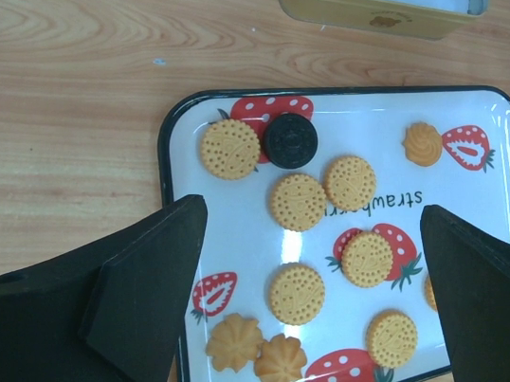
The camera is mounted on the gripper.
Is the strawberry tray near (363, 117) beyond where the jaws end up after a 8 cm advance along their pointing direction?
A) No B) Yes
B
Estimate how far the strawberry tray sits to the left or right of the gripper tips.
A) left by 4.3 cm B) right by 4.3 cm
B
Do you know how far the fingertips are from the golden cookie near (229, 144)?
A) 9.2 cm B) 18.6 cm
B
